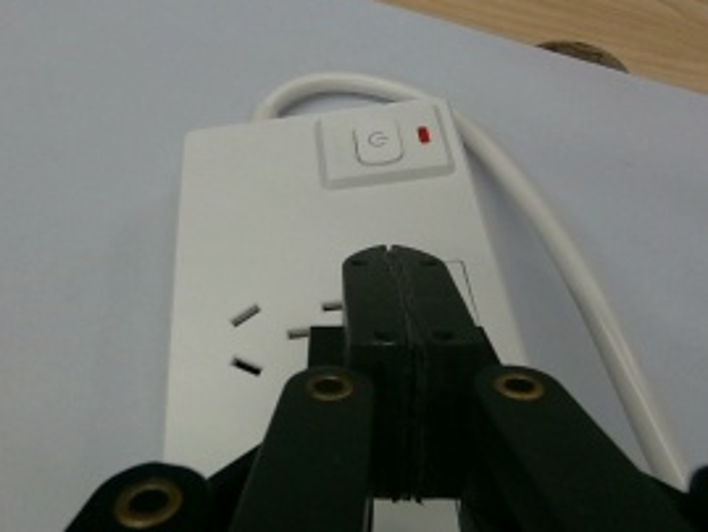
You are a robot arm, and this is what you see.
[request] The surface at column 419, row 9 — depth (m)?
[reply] Maybe 0.285 metres.
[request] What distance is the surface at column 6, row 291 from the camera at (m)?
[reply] 0.185 metres, roughly.
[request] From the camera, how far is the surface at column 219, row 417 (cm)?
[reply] Roughly 13.2 centimetres.
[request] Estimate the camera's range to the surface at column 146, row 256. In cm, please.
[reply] I'd estimate 18.8 centimetres.
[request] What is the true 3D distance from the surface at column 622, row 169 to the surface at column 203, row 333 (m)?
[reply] They're about 0.147 metres apart.
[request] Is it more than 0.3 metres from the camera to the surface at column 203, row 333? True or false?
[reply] False.
